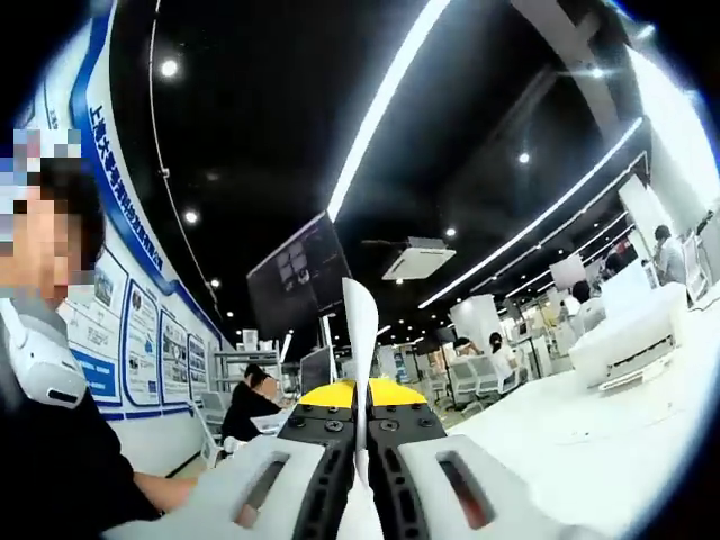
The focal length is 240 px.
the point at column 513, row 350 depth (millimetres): 2730
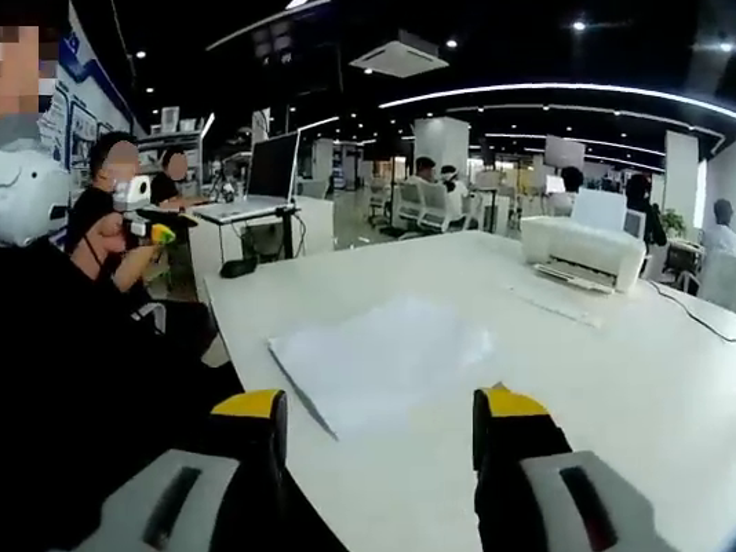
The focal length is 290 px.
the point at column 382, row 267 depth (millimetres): 784
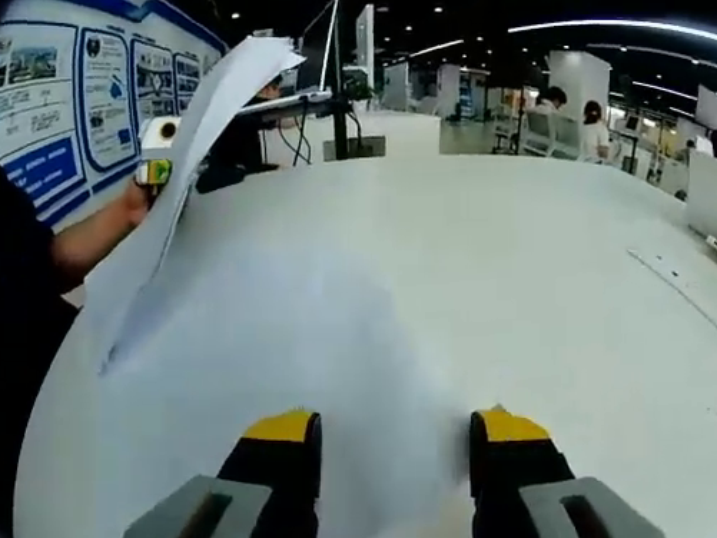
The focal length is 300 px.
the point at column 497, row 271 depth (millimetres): 215
